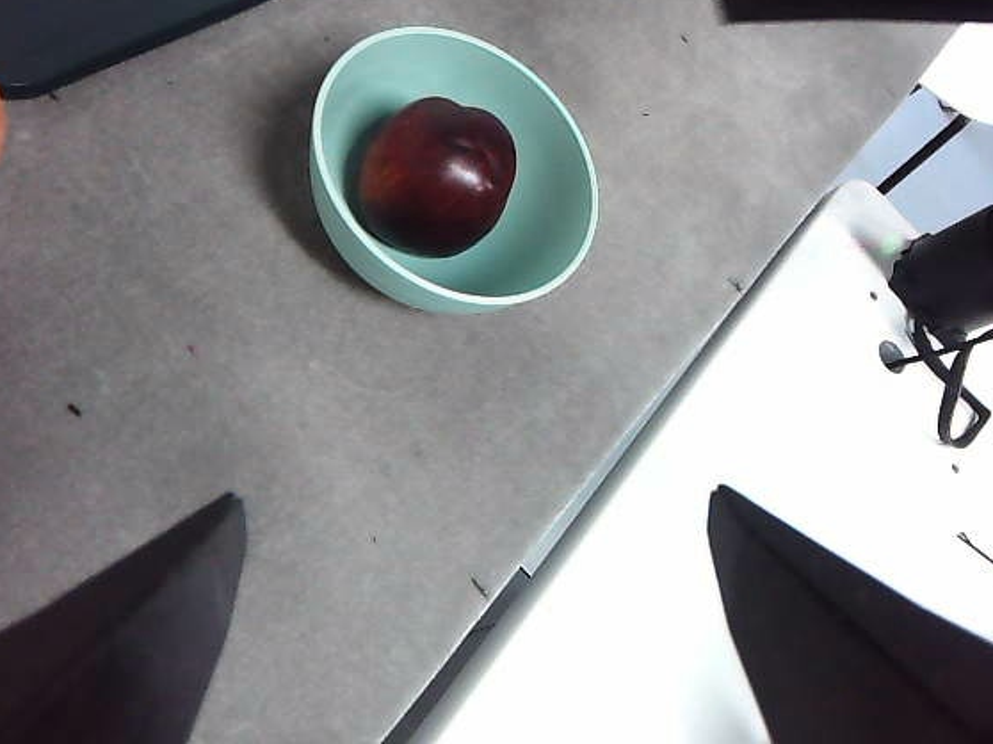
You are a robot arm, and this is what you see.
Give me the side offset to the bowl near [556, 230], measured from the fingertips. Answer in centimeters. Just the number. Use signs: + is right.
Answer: +3.1
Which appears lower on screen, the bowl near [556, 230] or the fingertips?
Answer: the fingertips
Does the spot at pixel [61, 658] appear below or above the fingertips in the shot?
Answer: below
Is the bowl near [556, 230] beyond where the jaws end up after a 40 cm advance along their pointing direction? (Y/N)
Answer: N
